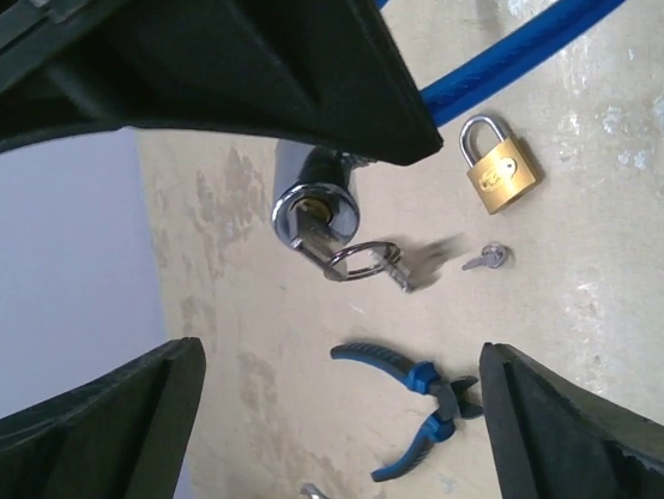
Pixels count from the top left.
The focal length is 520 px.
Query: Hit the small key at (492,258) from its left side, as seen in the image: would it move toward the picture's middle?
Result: No
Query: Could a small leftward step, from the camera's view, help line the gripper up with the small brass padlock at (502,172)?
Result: No
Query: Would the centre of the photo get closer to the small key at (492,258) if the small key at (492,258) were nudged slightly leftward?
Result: Yes
